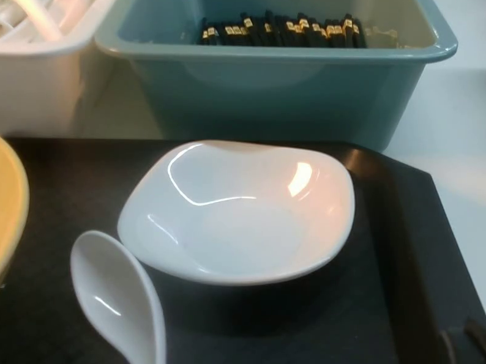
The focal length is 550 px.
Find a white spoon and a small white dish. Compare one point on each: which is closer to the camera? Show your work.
White spoon: at (114, 286), depth ≈ 27.4 cm
Small white dish: at (236, 217), depth ≈ 33.0 cm
Comparison: 27.4 < 33.0
Closer: white spoon
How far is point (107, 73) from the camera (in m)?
0.455
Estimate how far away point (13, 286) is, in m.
0.282
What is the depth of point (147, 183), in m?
0.319
